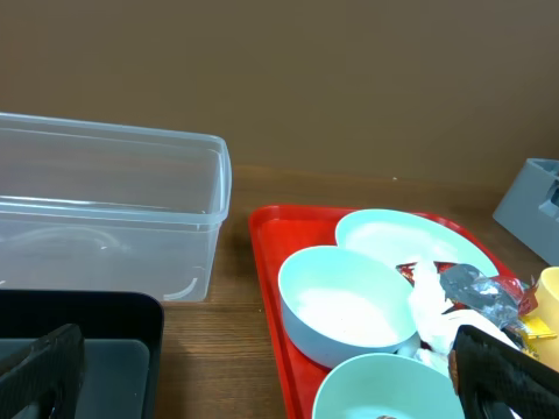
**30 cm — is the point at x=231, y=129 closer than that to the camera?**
no

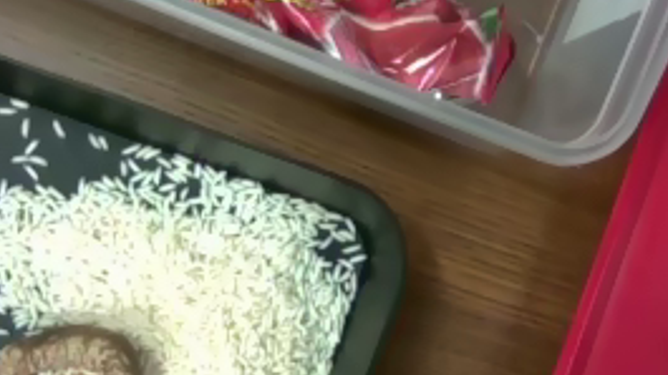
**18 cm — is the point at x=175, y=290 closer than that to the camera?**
no

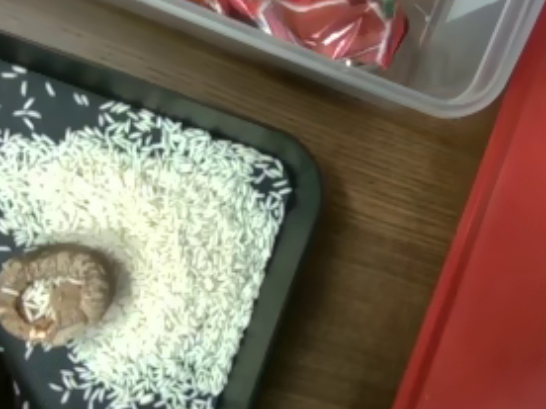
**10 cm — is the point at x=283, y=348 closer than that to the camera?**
no

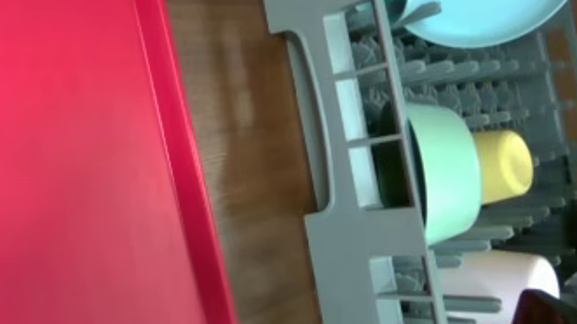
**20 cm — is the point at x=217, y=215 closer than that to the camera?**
no

